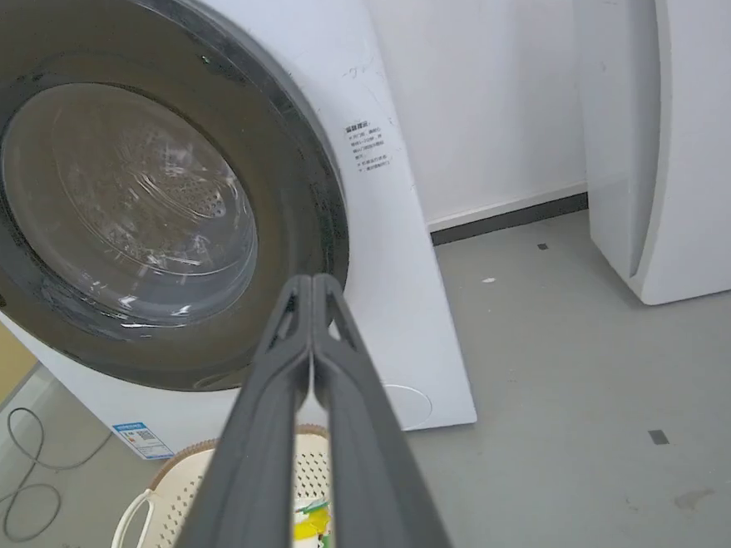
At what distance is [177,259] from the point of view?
1.638 ft

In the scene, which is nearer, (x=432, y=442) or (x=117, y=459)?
(x=432, y=442)

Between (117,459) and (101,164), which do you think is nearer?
(101,164)

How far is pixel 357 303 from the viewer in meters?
0.488

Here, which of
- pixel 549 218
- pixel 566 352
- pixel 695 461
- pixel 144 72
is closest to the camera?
pixel 144 72

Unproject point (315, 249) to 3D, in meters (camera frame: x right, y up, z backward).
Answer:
(-0.048, 0.024, -0.391)

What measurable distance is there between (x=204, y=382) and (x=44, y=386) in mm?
948

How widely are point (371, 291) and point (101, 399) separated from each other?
497 mm

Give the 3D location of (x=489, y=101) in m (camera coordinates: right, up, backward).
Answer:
(0.243, 0.342, -0.843)

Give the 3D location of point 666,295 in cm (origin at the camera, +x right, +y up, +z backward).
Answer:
(47.1, -3.4, -70.8)

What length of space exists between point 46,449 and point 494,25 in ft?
4.388

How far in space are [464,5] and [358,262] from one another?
0.579 metres

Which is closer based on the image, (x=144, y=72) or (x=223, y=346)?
(x=144, y=72)

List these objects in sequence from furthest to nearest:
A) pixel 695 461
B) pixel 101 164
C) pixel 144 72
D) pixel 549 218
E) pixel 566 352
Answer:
1. pixel 549 218
2. pixel 566 352
3. pixel 695 461
4. pixel 101 164
5. pixel 144 72

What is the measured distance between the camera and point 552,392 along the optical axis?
0.664 metres

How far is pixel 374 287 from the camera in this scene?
47.3 cm

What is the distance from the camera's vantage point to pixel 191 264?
0.502m

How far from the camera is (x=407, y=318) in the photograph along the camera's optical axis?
50.2 centimetres

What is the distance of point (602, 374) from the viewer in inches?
26.18

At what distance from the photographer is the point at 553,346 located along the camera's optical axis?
0.729 metres

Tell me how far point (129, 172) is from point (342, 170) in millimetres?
248

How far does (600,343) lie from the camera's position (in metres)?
0.709

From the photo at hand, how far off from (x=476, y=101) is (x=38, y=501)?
122.5 cm
